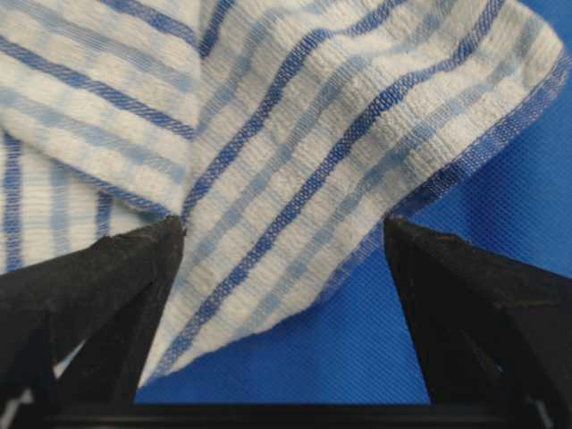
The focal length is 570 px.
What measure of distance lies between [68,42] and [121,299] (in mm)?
104

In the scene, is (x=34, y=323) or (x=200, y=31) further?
(x=200, y=31)

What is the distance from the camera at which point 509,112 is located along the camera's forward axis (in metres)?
0.174

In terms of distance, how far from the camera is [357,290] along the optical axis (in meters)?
0.198

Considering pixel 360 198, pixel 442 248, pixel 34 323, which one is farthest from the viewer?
pixel 360 198

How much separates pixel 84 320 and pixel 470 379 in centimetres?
8.2

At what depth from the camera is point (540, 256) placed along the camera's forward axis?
191mm

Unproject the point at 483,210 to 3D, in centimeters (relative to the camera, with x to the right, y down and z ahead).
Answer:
(7.2, 0.0, 19.7)

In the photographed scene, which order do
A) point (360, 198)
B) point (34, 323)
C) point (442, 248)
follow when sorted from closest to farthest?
point (34, 323)
point (442, 248)
point (360, 198)

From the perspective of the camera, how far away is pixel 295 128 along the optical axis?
18.6cm

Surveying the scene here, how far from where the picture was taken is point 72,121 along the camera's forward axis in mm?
188

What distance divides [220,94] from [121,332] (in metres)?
0.091

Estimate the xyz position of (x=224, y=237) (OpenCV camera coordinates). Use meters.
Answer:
(-0.017, 0.009, 0.189)

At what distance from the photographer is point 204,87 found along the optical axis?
192 millimetres

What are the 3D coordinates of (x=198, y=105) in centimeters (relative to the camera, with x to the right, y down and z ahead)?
(-2.6, -3.5, 19.3)

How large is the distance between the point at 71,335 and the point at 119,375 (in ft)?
0.103

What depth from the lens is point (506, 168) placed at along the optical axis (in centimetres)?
19.4

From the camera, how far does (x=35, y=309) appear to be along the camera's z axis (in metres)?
0.094

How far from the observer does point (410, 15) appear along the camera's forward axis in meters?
0.187

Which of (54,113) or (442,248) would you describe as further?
(54,113)

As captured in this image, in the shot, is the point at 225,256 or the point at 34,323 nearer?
the point at 34,323
